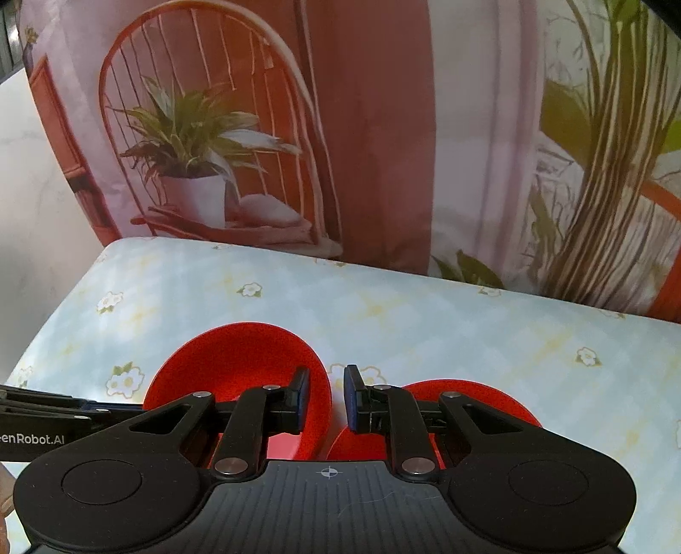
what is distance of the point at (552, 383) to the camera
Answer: The depth is 182 millimeters.
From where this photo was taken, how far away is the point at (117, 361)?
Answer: It's 254 millimeters away.
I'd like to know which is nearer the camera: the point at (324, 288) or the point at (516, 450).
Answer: The point at (516, 450) is closer to the camera.
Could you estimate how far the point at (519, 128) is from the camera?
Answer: Around 199 millimeters.
